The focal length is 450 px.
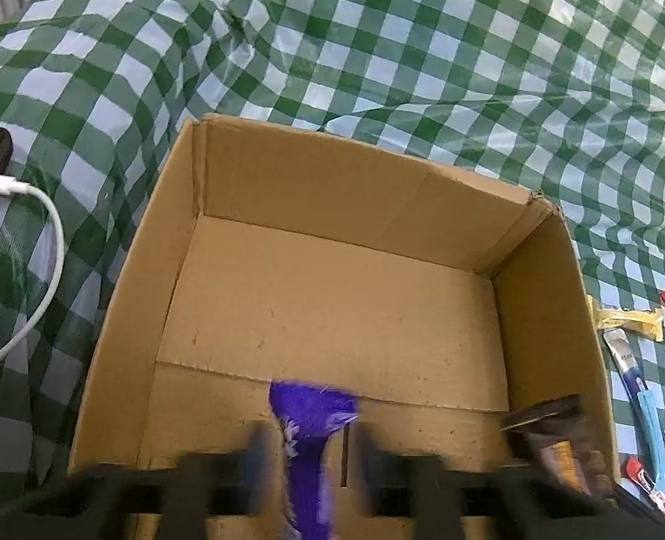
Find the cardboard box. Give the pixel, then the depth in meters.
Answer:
(356,209), 0.335 meters

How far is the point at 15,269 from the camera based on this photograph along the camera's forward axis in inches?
7.60

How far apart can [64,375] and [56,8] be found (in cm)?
29.9

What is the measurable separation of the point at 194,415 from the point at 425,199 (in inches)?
8.58

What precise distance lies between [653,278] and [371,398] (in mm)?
454

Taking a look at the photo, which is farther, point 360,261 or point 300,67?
point 300,67

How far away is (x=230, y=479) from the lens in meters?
0.087

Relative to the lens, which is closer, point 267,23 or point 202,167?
point 202,167

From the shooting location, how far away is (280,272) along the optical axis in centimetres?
33.4

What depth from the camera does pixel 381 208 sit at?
332 mm

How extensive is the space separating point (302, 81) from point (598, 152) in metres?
0.378

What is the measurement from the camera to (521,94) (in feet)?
1.549

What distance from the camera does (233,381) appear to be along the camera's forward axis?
0.279 m

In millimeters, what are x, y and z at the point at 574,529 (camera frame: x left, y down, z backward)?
(-42, 42, -58)

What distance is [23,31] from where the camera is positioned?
25.1cm

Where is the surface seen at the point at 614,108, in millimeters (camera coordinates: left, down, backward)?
(-356, -215, -462)

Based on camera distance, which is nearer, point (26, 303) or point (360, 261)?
point (26, 303)

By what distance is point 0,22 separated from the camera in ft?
0.859

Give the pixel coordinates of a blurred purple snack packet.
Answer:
(310, 462)
